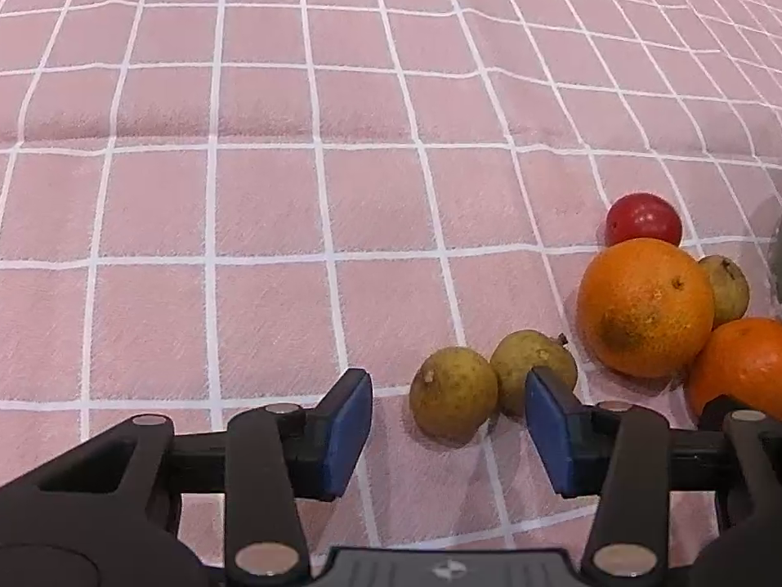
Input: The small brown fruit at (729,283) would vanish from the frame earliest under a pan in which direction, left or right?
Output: Left.
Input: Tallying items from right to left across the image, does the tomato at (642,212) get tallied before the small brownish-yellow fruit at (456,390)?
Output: Yes.
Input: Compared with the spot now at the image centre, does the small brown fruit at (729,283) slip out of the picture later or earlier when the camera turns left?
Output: Earlier.
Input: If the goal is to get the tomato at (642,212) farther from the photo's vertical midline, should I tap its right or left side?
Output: Left.
